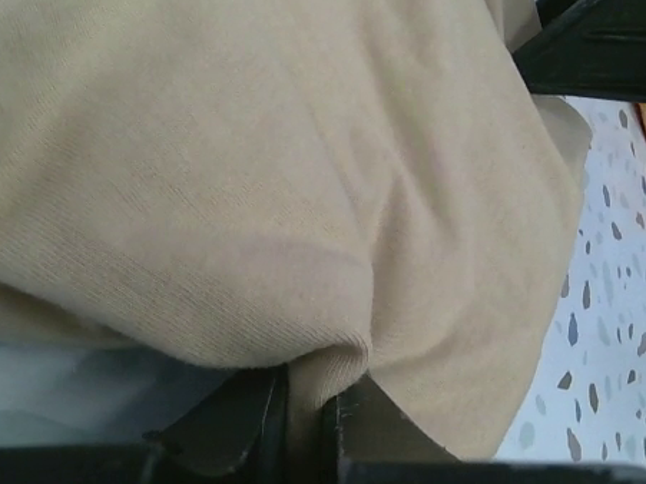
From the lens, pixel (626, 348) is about 35.3 cm away.
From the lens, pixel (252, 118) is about 12.0 cm away.
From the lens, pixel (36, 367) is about 11.0 cm away.
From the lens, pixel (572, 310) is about 29.8 cm away.
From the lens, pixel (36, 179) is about 9.1 cm away.
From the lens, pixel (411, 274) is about 16.5 cm away.
